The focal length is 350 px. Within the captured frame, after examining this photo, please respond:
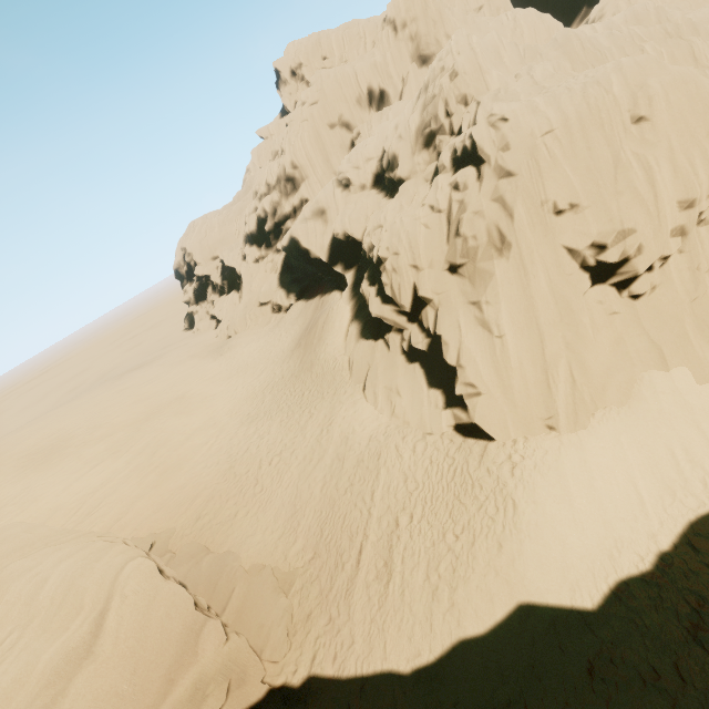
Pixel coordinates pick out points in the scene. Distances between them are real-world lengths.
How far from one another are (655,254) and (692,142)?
3.93 meters

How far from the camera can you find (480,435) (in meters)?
12.3

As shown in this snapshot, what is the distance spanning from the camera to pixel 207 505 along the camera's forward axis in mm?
16234

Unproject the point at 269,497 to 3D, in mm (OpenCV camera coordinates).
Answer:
(-3709, 6279, 15516)

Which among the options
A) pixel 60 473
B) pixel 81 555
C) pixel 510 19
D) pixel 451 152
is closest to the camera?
pixel 81 555

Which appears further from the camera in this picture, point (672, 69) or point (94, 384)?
point (94, 384)

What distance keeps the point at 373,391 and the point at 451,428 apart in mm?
4982

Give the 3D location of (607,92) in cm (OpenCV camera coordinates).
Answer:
(931, -964, 1304)

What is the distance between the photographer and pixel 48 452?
23.4m

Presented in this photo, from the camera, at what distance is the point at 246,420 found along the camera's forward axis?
21.9 metres

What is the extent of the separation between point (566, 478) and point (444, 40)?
138 ft

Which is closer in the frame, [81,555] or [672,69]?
[81,555]

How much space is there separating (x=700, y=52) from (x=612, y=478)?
28.6m

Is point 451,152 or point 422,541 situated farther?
point 451,152

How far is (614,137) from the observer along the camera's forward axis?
12789 mm

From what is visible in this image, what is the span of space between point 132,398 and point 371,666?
91.9 ft

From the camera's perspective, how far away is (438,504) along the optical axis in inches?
453

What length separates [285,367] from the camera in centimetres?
2580

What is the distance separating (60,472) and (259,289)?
2620 cm

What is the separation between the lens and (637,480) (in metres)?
10.0

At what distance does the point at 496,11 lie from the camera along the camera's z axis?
42188mm

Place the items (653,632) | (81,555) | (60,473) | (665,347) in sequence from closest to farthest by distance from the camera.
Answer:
(653,632), (81,555), (665,347), (60,473)

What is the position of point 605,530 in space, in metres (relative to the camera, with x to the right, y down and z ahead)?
(6.55, 4.58, 9.25)
